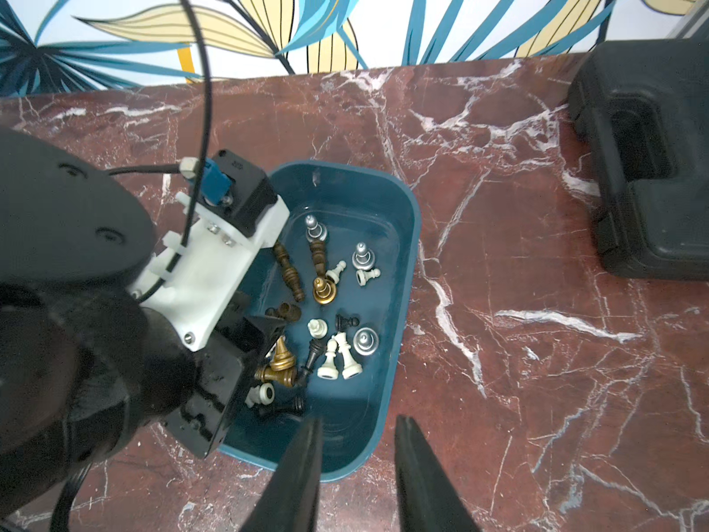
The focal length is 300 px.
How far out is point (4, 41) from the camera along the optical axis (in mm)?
416

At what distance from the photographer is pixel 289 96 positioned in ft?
1.36

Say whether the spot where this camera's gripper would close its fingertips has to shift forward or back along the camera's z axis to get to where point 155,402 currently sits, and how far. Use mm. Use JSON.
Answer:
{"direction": "forward", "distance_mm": 45}

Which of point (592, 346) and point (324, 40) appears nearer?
point (592, 346)

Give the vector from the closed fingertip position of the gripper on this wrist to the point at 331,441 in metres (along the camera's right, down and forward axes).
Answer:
(-0.021, 0.095, 0.170)

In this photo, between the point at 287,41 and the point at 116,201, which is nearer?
the point at 116,201

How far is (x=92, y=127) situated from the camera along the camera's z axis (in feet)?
1.42

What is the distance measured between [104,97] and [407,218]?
1.616 feet

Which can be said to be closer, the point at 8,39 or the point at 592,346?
the point at 592,346

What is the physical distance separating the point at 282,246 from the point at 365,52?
0.971ft

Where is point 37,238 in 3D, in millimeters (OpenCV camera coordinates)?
(-70, -6, 66)

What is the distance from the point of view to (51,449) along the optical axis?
0.10 meters

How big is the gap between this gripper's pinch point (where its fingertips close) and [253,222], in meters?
0.11

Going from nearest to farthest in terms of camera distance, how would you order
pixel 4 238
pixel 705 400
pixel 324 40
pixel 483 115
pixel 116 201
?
pixel 4 238 → pixel 116 201 → pixel 705 400 → pixel 483 115 → pixel 324 40

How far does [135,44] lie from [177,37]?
0.07 m

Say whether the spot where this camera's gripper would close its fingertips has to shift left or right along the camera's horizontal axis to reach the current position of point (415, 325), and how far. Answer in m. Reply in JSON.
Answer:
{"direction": "right", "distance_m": 0.061}

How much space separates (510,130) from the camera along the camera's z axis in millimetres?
365

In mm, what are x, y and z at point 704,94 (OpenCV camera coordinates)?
(332, -151, 279)

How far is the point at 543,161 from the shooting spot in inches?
13.67

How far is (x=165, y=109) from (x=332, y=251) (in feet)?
1.08

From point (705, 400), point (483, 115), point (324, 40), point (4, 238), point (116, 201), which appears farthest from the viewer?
point (324, 40)

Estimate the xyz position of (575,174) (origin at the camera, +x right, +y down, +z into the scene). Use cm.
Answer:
(25.2, -9.7, 33.8)

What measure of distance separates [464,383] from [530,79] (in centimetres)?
36.8

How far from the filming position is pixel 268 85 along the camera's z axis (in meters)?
0.42

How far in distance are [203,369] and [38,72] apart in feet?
1.95

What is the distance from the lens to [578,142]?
0.35 meters

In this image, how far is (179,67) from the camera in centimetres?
44.6
